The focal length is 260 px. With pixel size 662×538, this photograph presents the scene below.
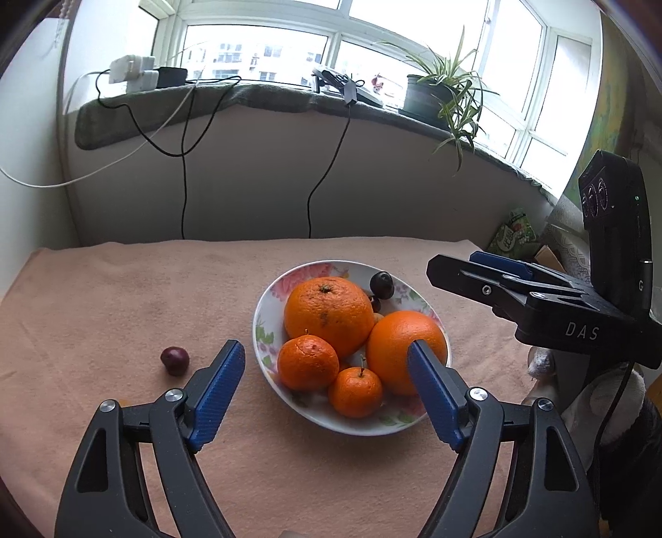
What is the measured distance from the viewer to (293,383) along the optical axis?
0.149 metres

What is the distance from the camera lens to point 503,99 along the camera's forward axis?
43.76 inches

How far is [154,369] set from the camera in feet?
0.544

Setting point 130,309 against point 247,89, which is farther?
point 247,89

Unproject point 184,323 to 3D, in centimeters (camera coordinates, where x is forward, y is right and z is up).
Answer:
(20.7, -13.1, -4.5)

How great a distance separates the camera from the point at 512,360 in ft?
0.809

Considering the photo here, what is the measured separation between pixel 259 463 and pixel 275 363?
0.252 ft

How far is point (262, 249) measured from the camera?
31.2 cm

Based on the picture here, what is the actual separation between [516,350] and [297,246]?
1.102ft

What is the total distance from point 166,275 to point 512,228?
3.071 feet

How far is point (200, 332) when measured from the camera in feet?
0.674

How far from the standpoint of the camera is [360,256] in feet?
1.128

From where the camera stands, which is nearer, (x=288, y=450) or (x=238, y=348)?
(x=238, y=348)

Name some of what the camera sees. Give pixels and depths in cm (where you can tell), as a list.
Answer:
- potted plant [430, 97]
- dark red fruit [175, 361]: 16.3 cm
- flowered white plate [265, 318]: 20.2 cm
- grey-covered window ledge [248, 99]

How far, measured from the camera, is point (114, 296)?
0.657 ft

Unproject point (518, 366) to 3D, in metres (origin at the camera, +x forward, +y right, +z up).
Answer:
(0.240, 0.247, -0.117)

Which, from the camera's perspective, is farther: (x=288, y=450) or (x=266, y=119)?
(x=266, y=119)

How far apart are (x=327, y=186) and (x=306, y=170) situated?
0.170 ft
